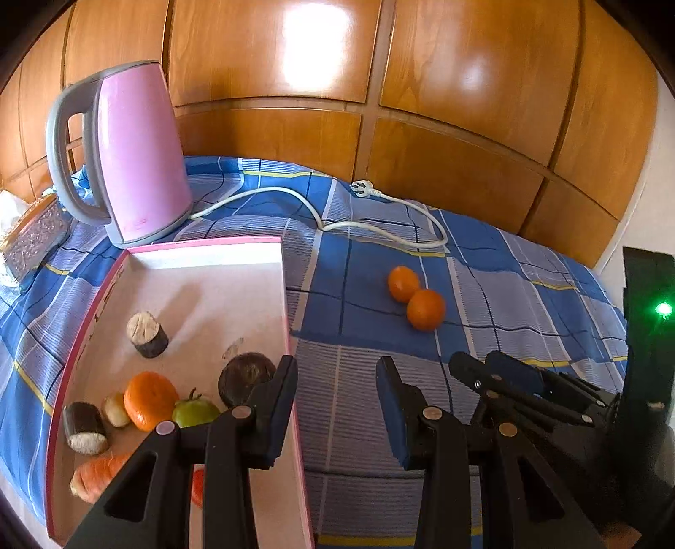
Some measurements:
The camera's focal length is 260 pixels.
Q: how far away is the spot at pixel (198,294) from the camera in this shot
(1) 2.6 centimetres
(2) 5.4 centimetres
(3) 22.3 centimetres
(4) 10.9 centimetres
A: (3)
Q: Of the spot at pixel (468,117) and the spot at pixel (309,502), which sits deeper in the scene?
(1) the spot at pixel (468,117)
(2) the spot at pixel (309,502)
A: (1)
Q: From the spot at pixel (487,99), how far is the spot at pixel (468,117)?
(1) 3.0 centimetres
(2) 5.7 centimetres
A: (2)
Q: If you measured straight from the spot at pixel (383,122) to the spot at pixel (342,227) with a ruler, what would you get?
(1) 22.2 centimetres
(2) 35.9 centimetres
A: (1)
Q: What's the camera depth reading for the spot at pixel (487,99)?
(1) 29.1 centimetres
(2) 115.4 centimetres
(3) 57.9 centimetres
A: (1)
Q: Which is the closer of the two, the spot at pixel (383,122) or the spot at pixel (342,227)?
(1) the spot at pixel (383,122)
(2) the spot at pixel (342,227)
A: (2)
